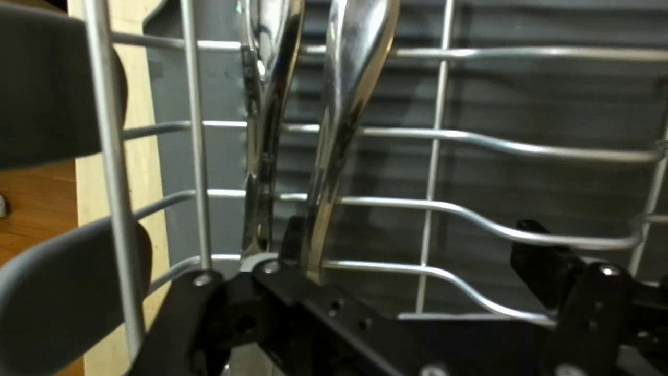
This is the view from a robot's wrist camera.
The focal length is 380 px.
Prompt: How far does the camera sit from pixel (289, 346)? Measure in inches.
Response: ~4.0 inches

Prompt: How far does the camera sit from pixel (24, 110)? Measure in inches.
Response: ~3.6 inches

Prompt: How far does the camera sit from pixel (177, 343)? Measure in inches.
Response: ~3.3 inches

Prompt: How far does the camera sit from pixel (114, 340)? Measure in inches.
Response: ~10.3 inches

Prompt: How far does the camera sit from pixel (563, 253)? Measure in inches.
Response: ~5.1 inches

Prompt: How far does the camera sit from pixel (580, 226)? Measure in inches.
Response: ~7.4 inches

